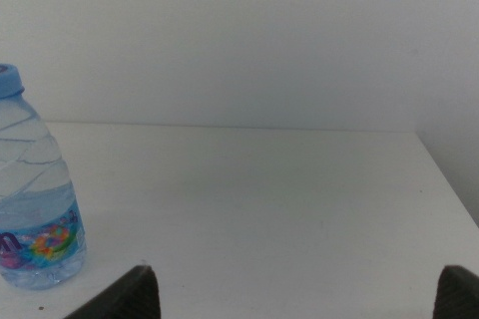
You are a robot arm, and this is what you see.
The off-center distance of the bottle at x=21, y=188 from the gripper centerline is 18 centimetres left.
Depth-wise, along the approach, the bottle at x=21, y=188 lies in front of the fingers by 18 centimetres.
